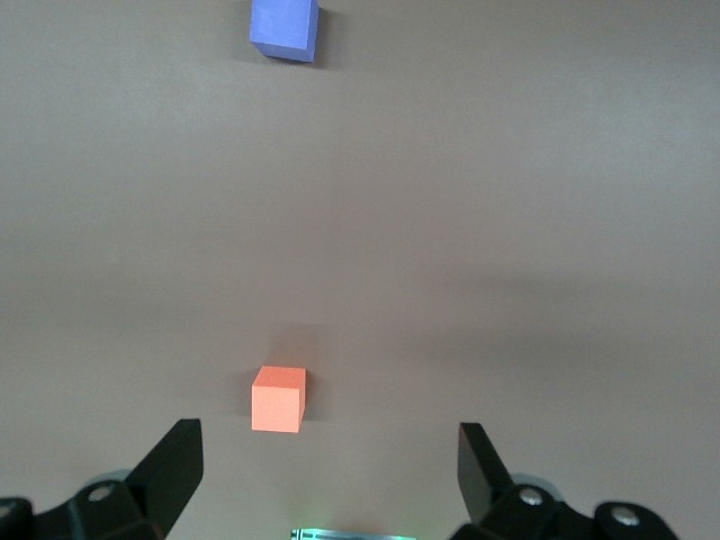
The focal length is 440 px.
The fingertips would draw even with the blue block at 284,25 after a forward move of three hundred ten millimetres.
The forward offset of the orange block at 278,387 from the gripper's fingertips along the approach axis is three hundred seventy-eight millimetres.
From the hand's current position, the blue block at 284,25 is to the left.
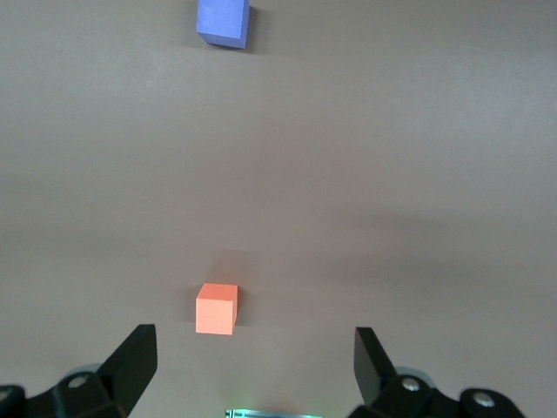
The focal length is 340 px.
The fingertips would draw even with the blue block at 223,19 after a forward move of three hundred ten millimetres.
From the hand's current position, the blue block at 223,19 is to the left.
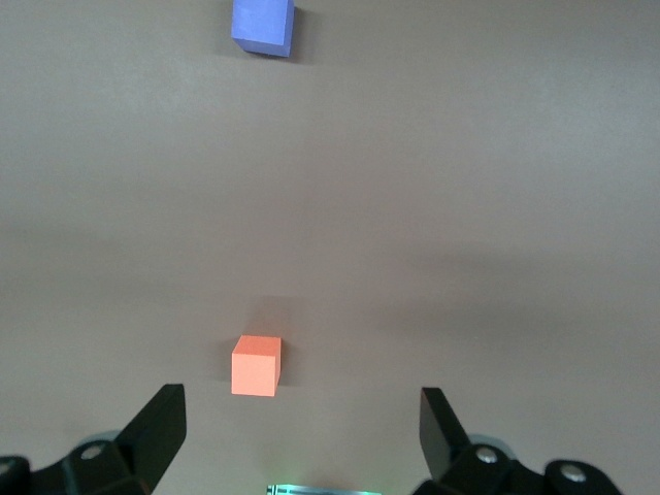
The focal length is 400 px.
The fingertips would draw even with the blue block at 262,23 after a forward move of three hundred ten millimetres.
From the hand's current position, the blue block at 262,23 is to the left.
